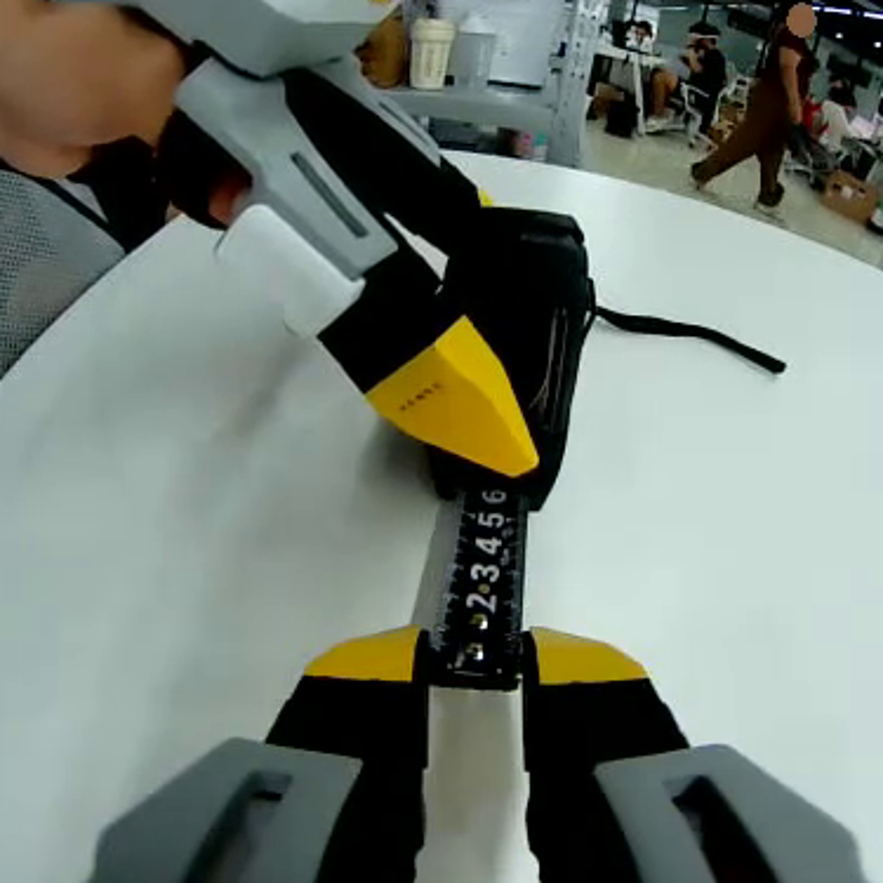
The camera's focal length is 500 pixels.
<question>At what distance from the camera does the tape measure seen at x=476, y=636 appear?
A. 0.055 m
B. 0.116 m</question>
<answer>B.</answer>
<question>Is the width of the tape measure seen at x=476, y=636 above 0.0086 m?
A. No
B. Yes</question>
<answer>B.</answer>
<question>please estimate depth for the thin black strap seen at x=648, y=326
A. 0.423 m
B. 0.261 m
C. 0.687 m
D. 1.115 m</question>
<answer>B.</answer>
